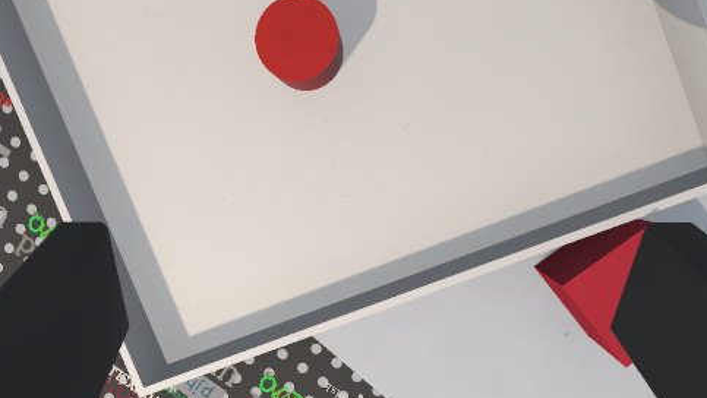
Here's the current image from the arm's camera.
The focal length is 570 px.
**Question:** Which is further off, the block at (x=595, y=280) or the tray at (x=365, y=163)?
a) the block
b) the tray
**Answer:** b

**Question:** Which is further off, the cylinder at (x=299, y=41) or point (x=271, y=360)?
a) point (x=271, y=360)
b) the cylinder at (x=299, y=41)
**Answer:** a

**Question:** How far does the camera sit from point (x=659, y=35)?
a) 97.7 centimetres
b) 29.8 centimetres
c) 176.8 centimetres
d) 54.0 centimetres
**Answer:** b

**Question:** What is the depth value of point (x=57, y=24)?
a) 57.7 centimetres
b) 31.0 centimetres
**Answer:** b

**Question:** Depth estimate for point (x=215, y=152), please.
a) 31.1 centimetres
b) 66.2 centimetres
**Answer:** a

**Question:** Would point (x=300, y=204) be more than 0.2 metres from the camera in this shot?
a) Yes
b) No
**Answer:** a

